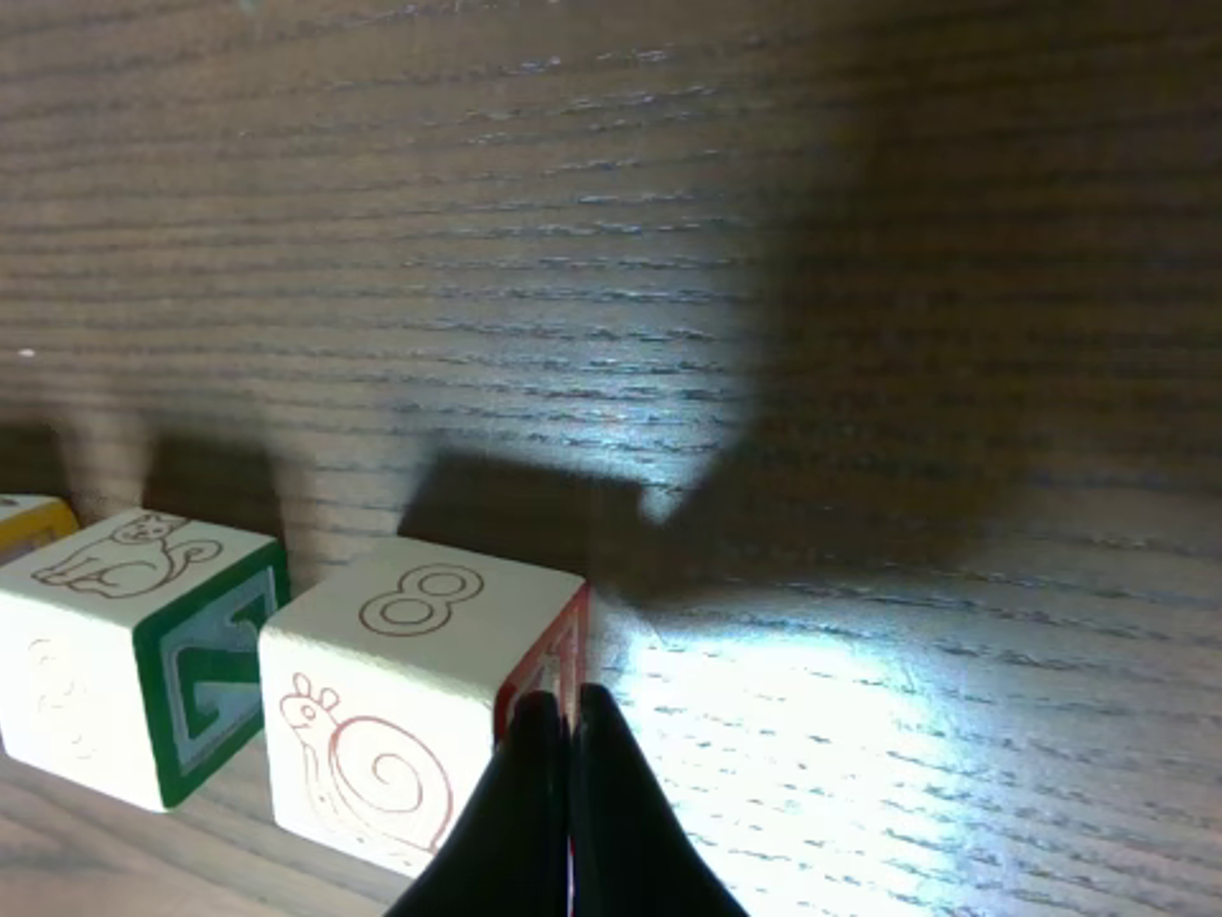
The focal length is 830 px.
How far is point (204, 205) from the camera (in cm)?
11.6
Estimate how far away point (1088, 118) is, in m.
0.08
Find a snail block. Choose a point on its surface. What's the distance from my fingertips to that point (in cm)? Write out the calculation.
Where the fingertips would meet: pixel (550, 758), depth ≈ 9.5 cm
Snail block: pixel (444, 627), depth ≈ 9.8 cm
Forward = object depth − fingertip depth = 9.8 − 9.5 = 0.3 cm
Right of the fingertips ≈ -1.3 cm
Down from the fingertips ≈ -1.4 cm
Total distance = √(forward² + right² + down²) = √(0.3² + (-1.3)² + (-1.4)²) = 1.9 cm
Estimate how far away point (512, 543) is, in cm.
11.4
